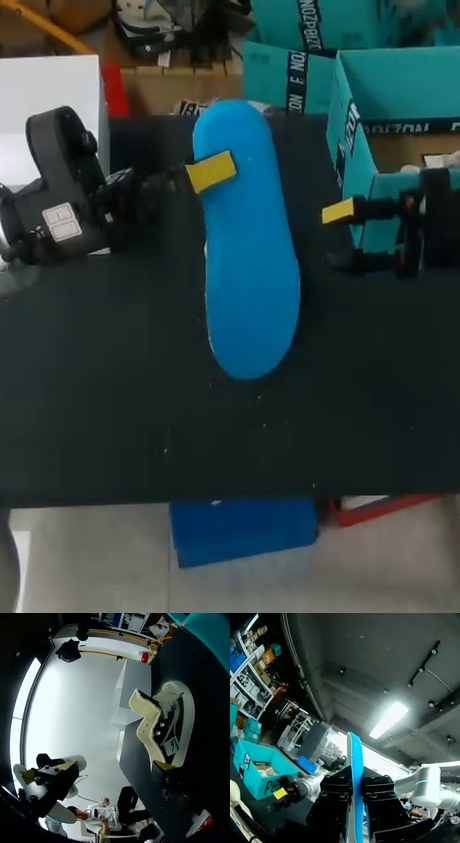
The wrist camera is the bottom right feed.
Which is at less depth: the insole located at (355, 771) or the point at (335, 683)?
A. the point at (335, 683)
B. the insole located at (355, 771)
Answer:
B
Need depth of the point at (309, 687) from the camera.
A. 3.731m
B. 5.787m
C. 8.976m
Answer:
A
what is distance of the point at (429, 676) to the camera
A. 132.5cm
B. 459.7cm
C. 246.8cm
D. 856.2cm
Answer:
A
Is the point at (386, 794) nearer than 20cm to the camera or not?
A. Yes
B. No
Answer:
A
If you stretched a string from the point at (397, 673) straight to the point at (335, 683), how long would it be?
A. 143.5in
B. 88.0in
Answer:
B
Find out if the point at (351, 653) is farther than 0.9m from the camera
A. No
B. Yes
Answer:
B
